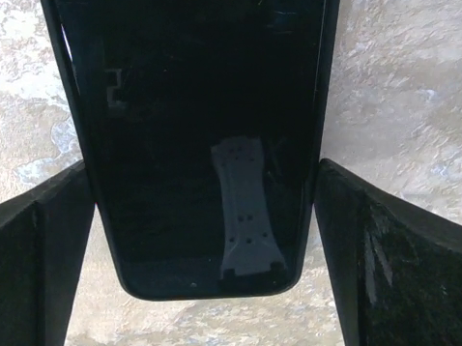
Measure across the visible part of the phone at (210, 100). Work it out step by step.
Physical span ≈ 7.7 cm
Edge pixels: (71, 107), (325, 96)
Apparent span = √((325 - 71)² + (107 - 96)²) = 254 px
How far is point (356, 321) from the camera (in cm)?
10.4
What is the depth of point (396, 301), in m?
0.082
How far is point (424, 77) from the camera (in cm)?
13.3
